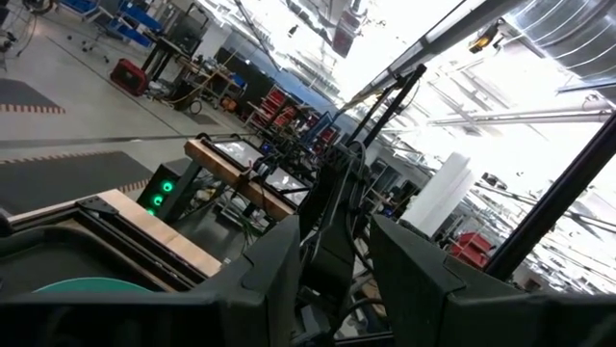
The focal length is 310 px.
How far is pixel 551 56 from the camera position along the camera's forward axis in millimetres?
2103

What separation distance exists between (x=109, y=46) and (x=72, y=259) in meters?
6.292

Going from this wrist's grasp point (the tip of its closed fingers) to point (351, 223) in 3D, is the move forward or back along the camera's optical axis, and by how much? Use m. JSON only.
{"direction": "forward", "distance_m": 0.364}

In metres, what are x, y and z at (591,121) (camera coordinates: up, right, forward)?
(0.491, 2.563, 2.804)

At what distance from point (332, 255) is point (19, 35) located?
4.760 m

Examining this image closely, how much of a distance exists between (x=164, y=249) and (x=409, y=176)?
16.544 feet

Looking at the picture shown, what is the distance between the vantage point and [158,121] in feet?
14.613

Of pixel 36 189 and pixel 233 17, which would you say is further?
pixel 233 17

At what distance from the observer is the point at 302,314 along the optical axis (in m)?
0.358

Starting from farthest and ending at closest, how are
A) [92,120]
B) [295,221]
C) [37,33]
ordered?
[37,33] → [92,120] → [295,221]

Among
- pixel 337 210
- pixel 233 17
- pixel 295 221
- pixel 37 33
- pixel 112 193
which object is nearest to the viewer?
pixel 295 221

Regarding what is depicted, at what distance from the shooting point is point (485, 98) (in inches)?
158.73

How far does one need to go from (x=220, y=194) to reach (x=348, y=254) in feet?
7.765

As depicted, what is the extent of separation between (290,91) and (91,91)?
2.906 metres

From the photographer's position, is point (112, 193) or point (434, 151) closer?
point (112, 193)

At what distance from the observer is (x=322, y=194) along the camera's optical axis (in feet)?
1.981

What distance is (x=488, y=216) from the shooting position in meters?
4.976

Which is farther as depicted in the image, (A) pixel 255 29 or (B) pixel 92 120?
(A) pixel 255 29

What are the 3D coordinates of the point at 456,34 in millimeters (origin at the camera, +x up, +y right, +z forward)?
(924, 959, 2018)

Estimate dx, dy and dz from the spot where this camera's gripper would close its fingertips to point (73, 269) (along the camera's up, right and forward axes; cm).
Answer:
(-13.5, -40.0, 39.8)

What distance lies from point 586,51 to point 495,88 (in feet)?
6.222

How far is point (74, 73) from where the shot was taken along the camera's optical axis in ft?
13.114

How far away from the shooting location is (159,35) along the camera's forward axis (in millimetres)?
4997

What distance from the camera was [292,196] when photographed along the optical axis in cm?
182.7

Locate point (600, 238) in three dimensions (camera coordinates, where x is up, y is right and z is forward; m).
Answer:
(-0.802, 3.722, 3.952)

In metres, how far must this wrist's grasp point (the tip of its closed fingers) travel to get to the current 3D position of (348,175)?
0.426

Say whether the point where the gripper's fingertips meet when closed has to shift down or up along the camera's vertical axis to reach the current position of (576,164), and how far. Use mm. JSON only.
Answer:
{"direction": "up", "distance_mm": 41}
